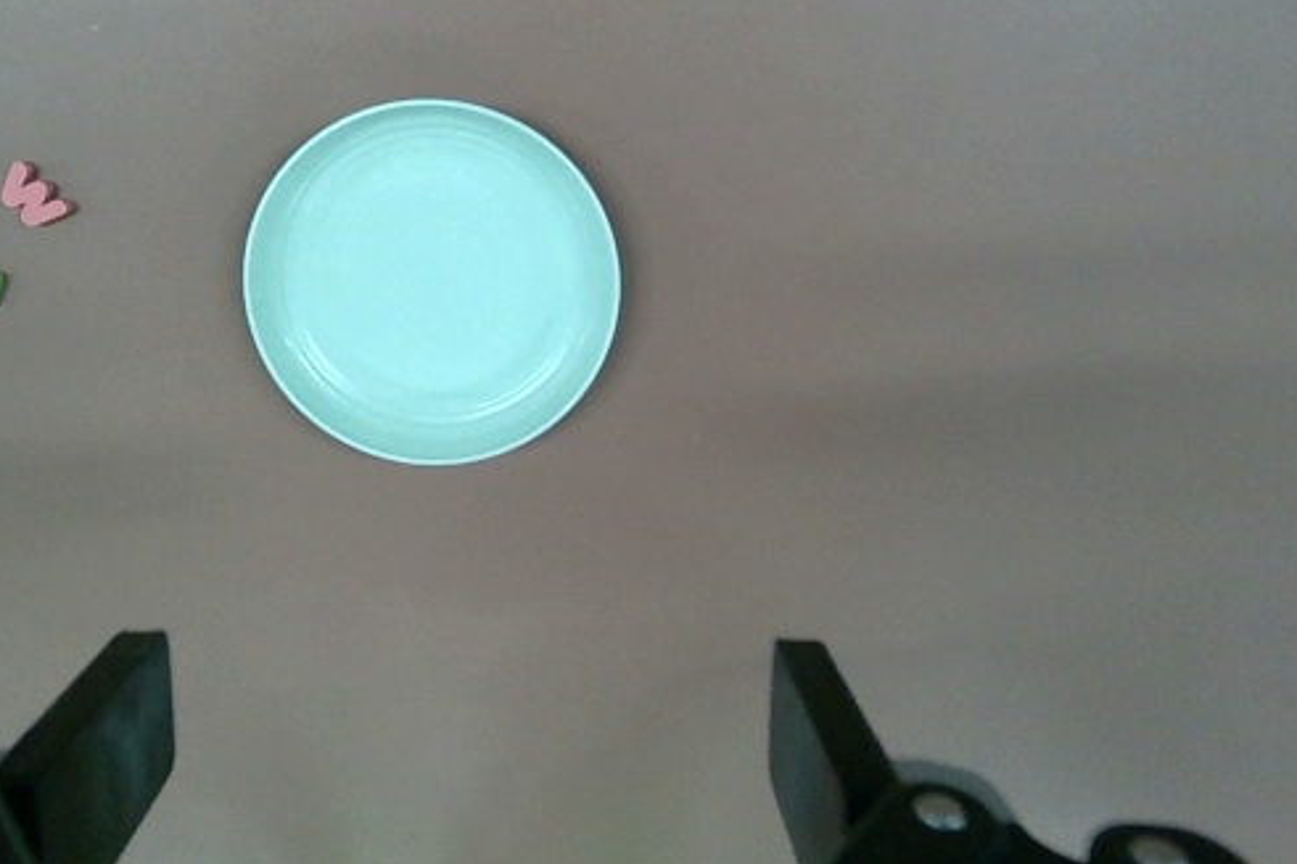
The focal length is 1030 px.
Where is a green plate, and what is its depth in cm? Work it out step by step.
Location: (434, 281)
Opposite edges: (244, 265), (620, 299)
Size in the image = sqrt((620 - 244)^2 + (299 - 265)^2) = 378 px
Physical size ≈ 19.9 cm
Distance = focal length * physical size / size in the image = 1030 * 19.9 / 378 = 54.2 cm
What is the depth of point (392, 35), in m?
0.53
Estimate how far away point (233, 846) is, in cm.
64.7
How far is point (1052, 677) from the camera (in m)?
0.62
